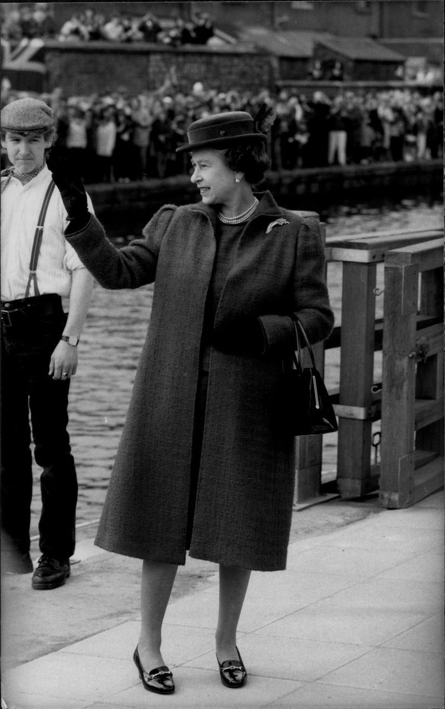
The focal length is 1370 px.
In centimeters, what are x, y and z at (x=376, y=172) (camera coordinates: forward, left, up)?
(3906, -441, 520)

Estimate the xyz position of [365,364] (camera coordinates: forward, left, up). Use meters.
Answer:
(6.03, -0.63, -0.05)

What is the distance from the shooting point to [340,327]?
6195 millimetres

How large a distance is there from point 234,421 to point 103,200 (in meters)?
24.9

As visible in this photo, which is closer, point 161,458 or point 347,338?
point 161,458

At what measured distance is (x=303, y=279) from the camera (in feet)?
11.9

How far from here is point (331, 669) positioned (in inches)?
150

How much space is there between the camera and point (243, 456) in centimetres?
362

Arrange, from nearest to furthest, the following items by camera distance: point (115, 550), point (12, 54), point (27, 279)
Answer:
1. point (115, 550)
2. point (27, 279)
3. point (12, 54)

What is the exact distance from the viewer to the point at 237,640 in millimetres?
4094

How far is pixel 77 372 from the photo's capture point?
10.7m

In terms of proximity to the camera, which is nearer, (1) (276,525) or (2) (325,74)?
(1) (276,525)

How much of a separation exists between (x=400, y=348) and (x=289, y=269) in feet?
7.45

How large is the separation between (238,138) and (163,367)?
0.64m

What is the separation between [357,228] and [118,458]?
22.2 metres

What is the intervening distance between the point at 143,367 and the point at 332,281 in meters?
12.4

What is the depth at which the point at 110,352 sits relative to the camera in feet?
38.5

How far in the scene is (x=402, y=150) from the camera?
41500 millimetres

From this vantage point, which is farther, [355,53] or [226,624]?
[355,53]

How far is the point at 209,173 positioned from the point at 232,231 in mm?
168

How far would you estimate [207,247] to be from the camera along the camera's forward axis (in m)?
3.63

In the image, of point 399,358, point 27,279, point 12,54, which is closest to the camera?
point 27,279

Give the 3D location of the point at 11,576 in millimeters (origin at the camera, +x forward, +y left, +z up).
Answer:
(4910, 757, -795)
